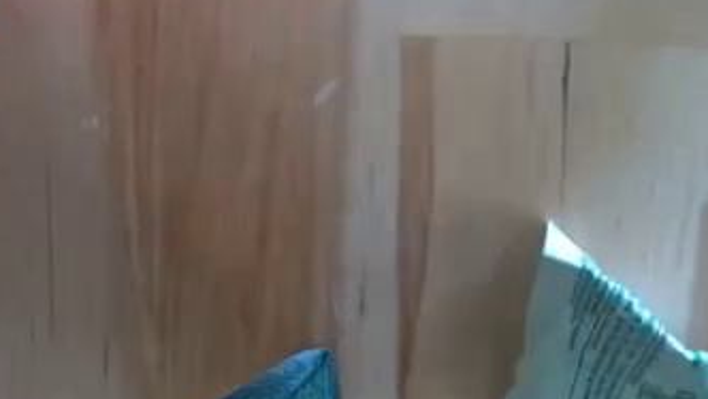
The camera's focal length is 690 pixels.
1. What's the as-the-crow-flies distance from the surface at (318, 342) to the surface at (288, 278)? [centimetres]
roughly 1.1 centimetres
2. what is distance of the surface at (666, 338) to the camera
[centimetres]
roughly 8.7 centimetres
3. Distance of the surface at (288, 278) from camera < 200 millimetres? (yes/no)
yes
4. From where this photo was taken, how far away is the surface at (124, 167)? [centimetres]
roughly 11.1 centimetres
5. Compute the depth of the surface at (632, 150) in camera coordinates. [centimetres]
roughly 10.1 centimetres
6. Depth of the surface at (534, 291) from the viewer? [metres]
roughly 0.096 metres
